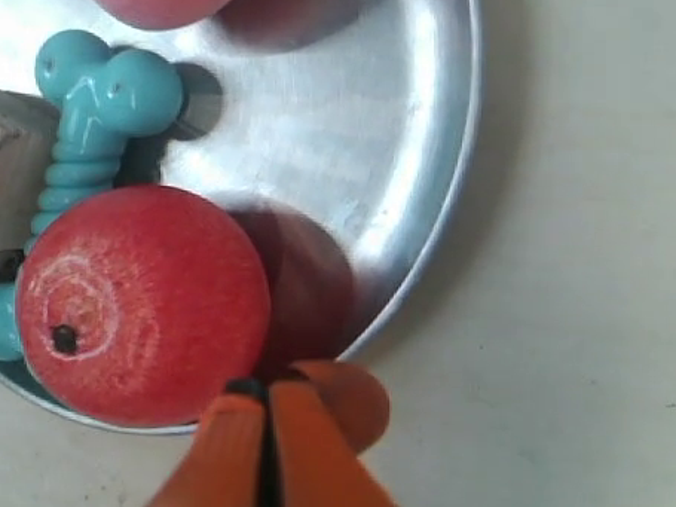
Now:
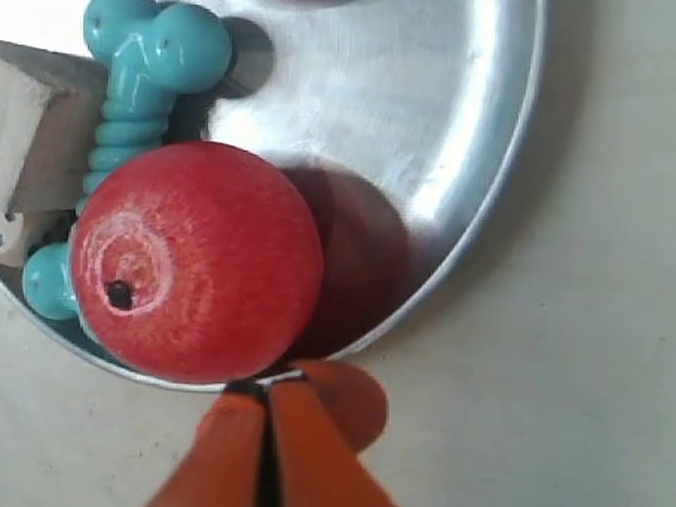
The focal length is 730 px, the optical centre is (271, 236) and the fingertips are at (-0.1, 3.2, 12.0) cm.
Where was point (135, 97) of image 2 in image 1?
[86, 139]
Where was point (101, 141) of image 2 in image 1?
[51, 182]
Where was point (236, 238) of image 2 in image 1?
[183, 283]
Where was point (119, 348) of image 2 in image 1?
[64, 393]
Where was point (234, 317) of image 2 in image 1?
[179, 362]
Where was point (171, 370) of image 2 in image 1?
[116, 415]
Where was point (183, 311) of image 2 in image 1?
[128, 356]
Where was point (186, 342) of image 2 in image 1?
[131, 387]
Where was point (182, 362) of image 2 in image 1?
[126, 406]
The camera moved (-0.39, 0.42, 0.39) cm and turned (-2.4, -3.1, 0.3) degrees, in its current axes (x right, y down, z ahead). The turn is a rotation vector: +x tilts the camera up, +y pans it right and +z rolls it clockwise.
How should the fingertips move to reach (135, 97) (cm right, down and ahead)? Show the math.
Match in image 1: (86, 139)
Lens distortion: small
With the camera's turn undone = (86, 139) rotated by (2.4, 3.1, -0.3) degrees = (126, 110)
Parallax in y = 110 - 97 = 13 px
Pixels from centre = 110 - 236 = -126 px
Depth = (focal length * move down - pixels from centre * move ahead) / parallax = (730 * 0.42 - (-126) * 0.39) / 13 = (306.6 - (-49.14)) / 13 = 355.74 / 13 = 27.4 cm
Right of the camera = (x - centre x) * depth / focal length = (135 - 271) * 27.4 / 730 = -5.1 cm
Down from the camera = (y - centre y) * depth / focal length = (97 - 236) * 27.4 / 730 = -5.2 cm
Offset = (right, down, depth) - fingertips = (-5.1, -5.2, 27.4) - (-0.1, 3.2, 12.0) = (-5.0, -8.4, 15.4) cm
Between the fingers? no
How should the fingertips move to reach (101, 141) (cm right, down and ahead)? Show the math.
Match in image 1: (51, 182)
Lens distortion: small
With the camera's turn undone = (51, 182) rotated by (2.4, 3.1, -0.3) degrees = (92, 153)
Parallax in y = 153 - 141 = 12 px
Pixels from centre = 153 - 236 = -83 px
Depth = (focal length * move down - pixels from centre * move ahead) / parallax = (730 * 0.42 - (-83) * 0.39) / 12 = (306.6 - (-32.37)) / 12 = 338.97 / 12 = 28.2 cm
Right of the camera = (x - centre x) * depth / focal length = (101 - 271) * 28.2 / 730 = -6.6 cm
Down from the camera = (y - centre y) * depth / focal length = (141 - 236) * 28.2 / 730 = -3.7 cm
Offset = (right, down, depth) - fingertips = (-6.6, -3.7, 28.2) - (-0.1, 3.2, 12.0) = (-6.5, -6.9, 16.2) cm
Between the fingers? no
